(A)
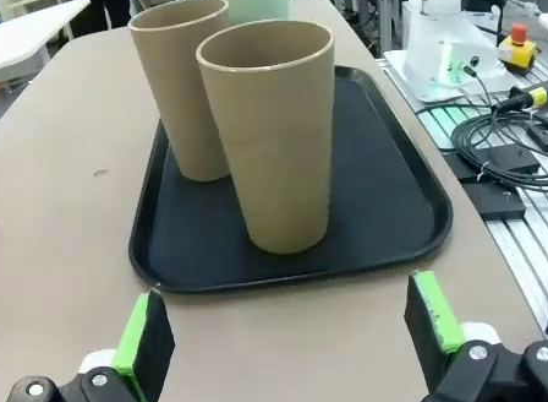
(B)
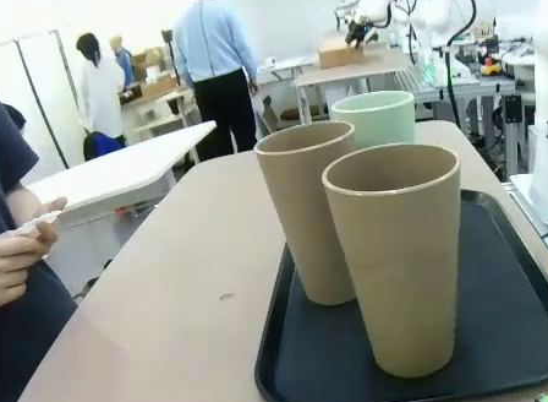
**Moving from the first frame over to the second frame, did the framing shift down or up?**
Up.

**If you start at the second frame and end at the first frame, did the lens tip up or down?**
Down.

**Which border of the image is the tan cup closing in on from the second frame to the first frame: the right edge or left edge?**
Left edge.

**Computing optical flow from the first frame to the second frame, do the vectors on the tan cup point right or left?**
Right.

